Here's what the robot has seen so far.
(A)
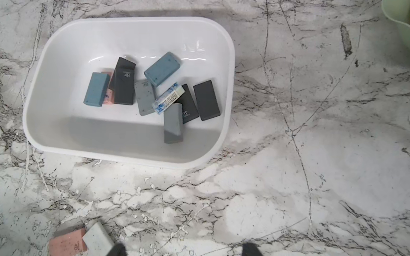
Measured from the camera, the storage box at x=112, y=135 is 32.0 centimeters away.
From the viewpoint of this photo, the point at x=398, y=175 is 27.1 centimeters away.
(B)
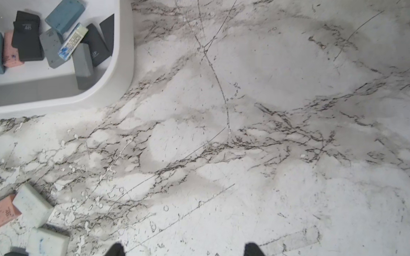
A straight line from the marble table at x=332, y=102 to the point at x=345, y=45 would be 5.8 centimeters long.
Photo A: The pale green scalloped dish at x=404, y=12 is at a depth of 28.5 centimeters.
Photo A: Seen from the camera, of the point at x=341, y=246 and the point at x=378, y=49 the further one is the point at x=378, y=49.
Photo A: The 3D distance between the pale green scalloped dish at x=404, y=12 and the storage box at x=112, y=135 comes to 37.8 centimeters.
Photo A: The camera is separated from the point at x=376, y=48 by 31.1 centimeters.
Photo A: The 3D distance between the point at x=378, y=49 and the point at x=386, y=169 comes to 13.9 centimeters.
